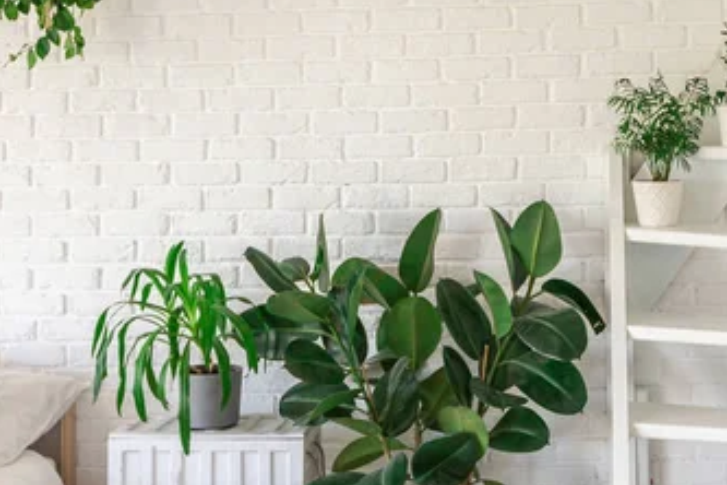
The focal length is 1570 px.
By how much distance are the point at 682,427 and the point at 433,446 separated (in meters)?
0.69

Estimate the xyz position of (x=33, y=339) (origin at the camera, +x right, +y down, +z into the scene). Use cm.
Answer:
(-109, 32, 516)

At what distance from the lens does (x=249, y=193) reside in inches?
200

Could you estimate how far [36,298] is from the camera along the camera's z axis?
5145 mm

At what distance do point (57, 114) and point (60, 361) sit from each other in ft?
2.66

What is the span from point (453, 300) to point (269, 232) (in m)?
0.76

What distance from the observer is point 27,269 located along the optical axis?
16.9 feet

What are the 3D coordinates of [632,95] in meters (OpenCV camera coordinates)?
(0.79, -0.43, 4.69)

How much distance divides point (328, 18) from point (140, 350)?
4.10 ft

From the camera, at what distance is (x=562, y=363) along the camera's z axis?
176 inches

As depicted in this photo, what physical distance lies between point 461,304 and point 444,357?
0.53 ft

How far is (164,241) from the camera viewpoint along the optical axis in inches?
201

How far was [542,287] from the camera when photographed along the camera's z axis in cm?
468

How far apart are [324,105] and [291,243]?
45 centimetres

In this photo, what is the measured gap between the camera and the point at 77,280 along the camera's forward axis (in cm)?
514

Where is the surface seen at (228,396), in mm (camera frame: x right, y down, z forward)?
(-402, 457, 4647)

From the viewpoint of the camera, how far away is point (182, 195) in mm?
5102

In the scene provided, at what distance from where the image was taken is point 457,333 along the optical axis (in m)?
4.61
